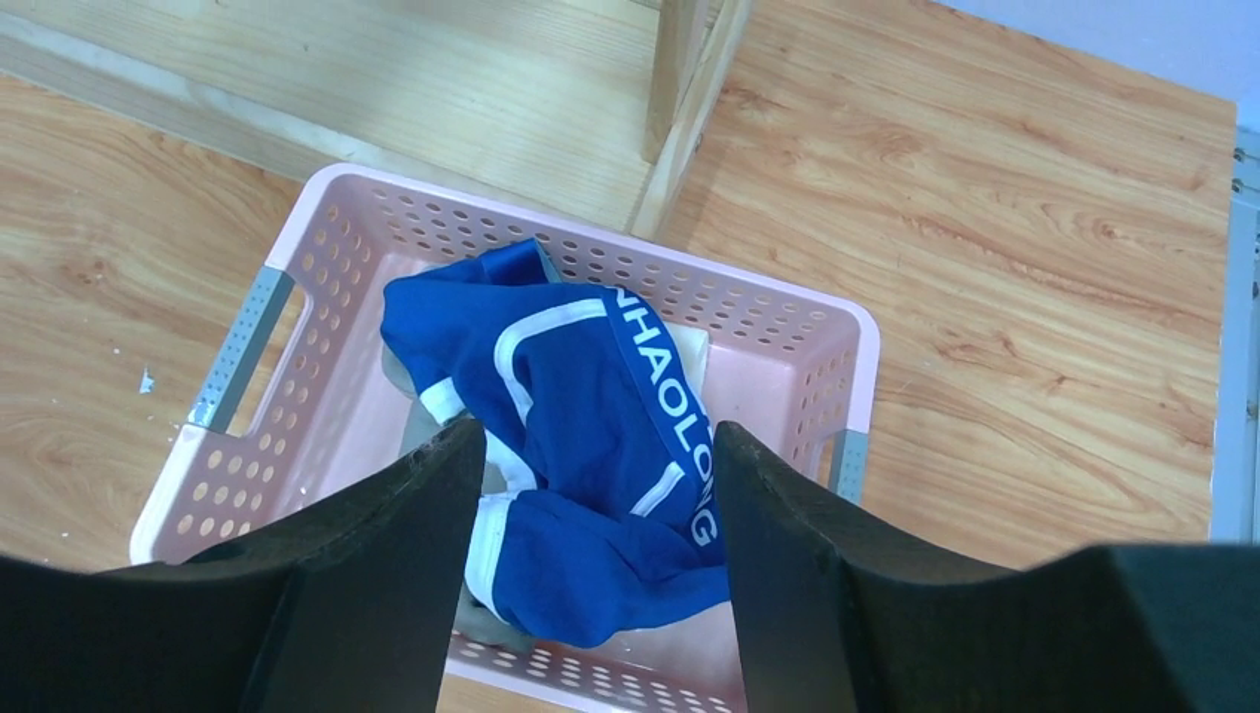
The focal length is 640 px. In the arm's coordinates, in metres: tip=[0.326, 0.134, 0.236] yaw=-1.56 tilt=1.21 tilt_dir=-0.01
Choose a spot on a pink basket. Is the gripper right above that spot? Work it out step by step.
Pink basket: at (378, 226)
Where the gripper would land: (589, 504)
Gap right in the picture ≈ -0.124 m
Gap up in the picture ≈ 0.159 m
Picture right, in the arm's axes = (cos(yaw), sin(yaw)) = (cos(-1.56), sin(-1.56)) = (0.011, -1.000)
Picture up, in the arm's axes = (-sin(yaw), cos(yaw)) = (1.000, 0.011)
Move = gap right × picture right + gap up × picture up = -0.124 × (0.011, -1.000) + 0.159 × (1.000, 0.011) = (0.158, 0.126) m
Goal = tip + move = (0.326, 0.134) + (0.158, 0.126) = (0.484, 0.260) m
Length of the move = √(0.158² + 0.126²) = 0.202 m
Lined up (within 0.02 m)? 0.202 ≥ 0.02, so no
